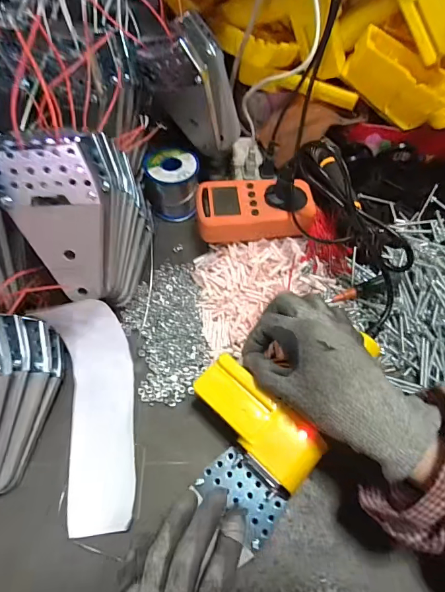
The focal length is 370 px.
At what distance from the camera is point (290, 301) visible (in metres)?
0.307

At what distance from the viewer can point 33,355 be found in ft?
1.048

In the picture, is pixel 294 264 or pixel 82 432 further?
pixel 294 264

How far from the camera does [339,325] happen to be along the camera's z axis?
0.931 feet

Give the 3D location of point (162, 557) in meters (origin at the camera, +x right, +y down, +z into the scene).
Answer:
(-0.041, 0.181, 0.258)

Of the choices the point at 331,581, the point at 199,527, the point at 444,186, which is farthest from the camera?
the point at 444,186

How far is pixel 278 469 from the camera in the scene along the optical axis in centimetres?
28.5

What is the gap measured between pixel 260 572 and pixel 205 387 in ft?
0.482

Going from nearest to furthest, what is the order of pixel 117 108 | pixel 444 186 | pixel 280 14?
1. pixel 117 108
2. pixel 280 14
3. pixel 444 186

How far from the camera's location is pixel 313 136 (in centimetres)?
45.9

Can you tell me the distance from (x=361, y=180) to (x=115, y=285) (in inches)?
12.84

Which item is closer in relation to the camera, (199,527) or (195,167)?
(199,527)

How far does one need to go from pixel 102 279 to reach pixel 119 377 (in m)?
0.093

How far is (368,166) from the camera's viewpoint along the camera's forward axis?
473 mm

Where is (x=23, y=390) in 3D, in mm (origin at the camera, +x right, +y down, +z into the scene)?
(-165, 78, 309)

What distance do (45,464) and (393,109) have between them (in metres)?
0.523

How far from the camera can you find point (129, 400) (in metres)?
0.335

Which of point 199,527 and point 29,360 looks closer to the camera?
point 199,527

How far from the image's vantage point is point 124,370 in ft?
1.132

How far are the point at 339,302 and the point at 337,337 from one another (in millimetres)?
141

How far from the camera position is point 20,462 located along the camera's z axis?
0.313 m

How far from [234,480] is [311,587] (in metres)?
0.098

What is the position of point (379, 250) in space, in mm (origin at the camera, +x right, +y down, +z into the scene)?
(176, -51, 419)
